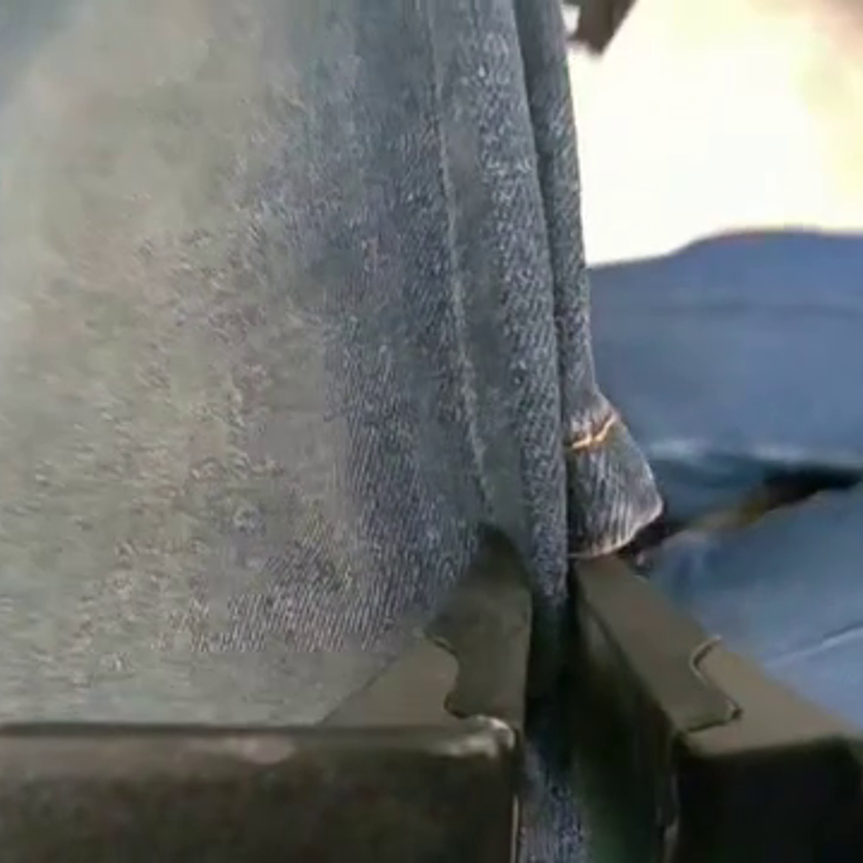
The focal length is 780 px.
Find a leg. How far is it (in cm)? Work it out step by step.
Pixel: (787, 339)
Edges: (779, 233), (832, 467)
Apparent size = √((832 - 779)² + (467 - 233)²) = 240 px
Physical size ≈ 19.6 cm
Depth = focal length × physical size / apparent size = 780 × 19.6 / 240 = 63.7 cm
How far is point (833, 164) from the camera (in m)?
1.663
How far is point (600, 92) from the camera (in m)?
1.523
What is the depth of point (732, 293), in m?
0.603
